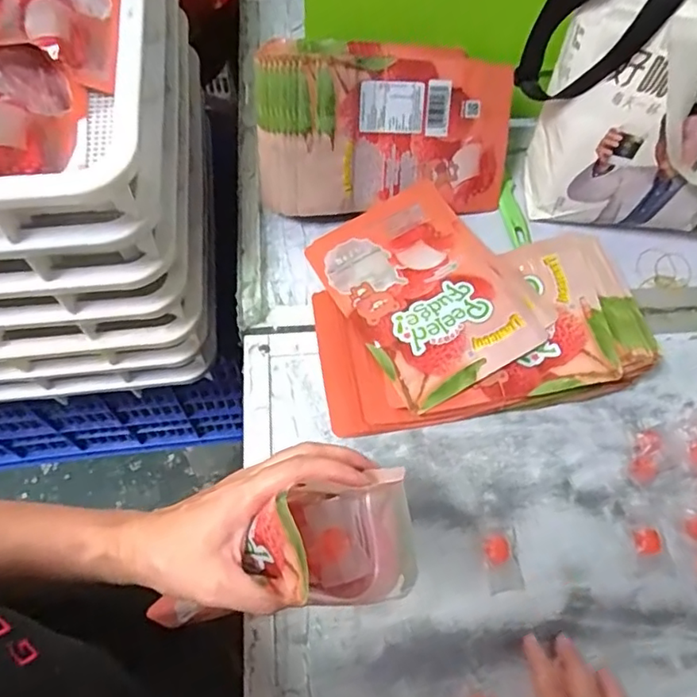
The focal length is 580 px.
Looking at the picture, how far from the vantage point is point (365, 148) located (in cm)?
62.6

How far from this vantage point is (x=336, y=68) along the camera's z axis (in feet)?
1.865

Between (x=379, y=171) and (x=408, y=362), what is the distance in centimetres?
23.2

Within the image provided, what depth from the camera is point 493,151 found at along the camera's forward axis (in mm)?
644

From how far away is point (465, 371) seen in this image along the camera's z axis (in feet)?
1.792

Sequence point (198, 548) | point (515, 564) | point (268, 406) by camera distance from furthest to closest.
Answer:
point (268, 406) → point (515, 564) → point (198, 548)

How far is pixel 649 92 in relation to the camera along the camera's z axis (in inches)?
20.31

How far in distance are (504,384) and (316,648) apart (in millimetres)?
284

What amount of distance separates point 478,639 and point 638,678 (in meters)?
0.133

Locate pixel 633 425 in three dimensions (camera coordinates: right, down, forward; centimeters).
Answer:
(28.3, 7.7, 57.2)

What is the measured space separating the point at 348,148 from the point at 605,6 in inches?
10.35

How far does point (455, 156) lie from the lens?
640 mm

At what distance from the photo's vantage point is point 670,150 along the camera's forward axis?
544mm

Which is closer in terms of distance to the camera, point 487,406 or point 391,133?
point 487,406

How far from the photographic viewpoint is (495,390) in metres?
0.546

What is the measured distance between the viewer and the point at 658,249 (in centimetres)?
66.4

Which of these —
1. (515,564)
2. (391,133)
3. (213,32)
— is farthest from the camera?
(213,32)

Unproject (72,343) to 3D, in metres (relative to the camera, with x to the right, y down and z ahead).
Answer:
(-0.312, -0.006, 0.653)

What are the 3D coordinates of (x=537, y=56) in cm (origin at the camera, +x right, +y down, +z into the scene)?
(18.3, -28.4, 56.2)

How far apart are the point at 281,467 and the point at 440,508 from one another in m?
0.221

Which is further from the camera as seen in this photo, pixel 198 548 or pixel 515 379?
pixel 515 379

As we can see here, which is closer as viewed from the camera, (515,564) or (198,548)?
(198,548)

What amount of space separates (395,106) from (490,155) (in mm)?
121
